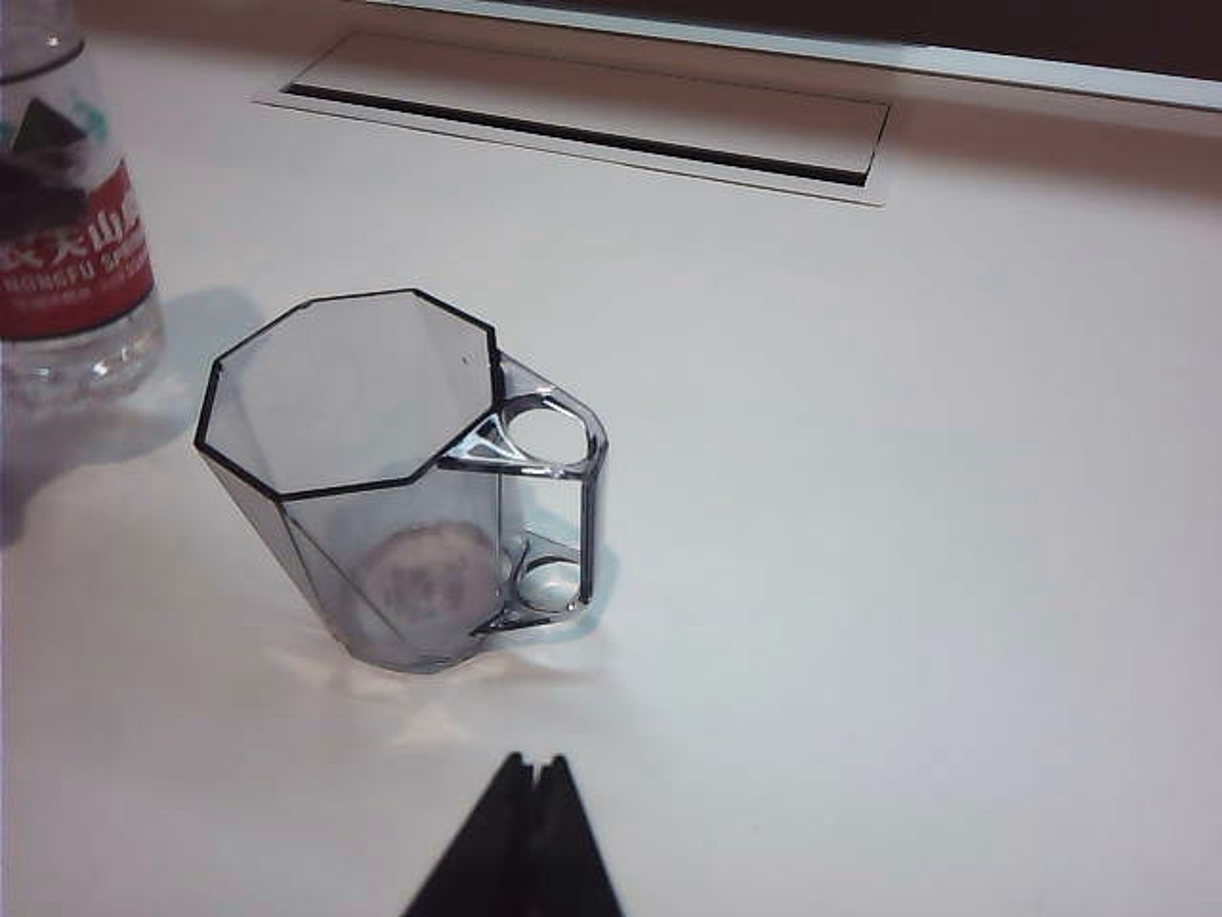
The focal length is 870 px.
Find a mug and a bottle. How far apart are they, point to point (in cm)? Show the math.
Mug: at (354, 430), depth ≈ 27.6 cm
Bottle: at (83, 339), depth ≈ 30.2 cm
Offset across the image ≈ 10.7 cm
Depth offset = 30.2 − 27.6 = 2.6 cm
Straight-line distance = √(offset across the image² + depth offset²) = √(10.7² + 2.6²) = 11.0 cm
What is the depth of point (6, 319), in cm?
28.7
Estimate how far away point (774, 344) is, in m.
0.39
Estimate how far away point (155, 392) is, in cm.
37.8
